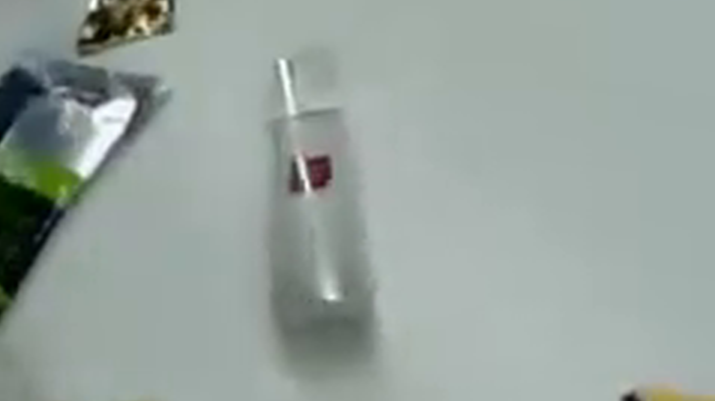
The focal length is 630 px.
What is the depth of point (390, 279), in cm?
20.6
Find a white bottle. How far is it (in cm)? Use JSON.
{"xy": [318, 234], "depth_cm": 18.6}
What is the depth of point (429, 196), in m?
0.228
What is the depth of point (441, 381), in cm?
17.8
